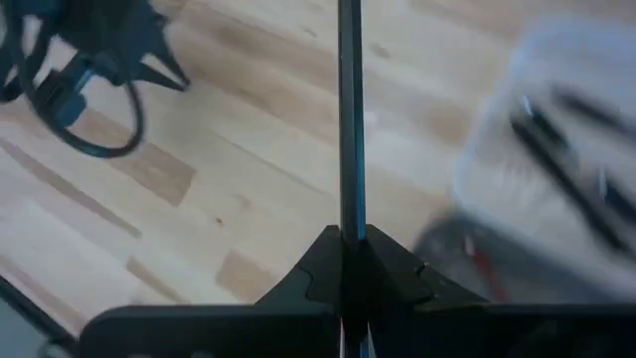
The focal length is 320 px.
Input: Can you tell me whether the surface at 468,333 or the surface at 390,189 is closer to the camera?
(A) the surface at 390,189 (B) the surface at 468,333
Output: B
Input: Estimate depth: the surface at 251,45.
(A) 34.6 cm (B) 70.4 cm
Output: A
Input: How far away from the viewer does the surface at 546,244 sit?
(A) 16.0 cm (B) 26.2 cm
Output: B
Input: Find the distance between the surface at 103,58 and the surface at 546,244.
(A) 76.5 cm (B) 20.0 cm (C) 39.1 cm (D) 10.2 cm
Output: C
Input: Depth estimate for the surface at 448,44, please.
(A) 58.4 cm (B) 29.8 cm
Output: B
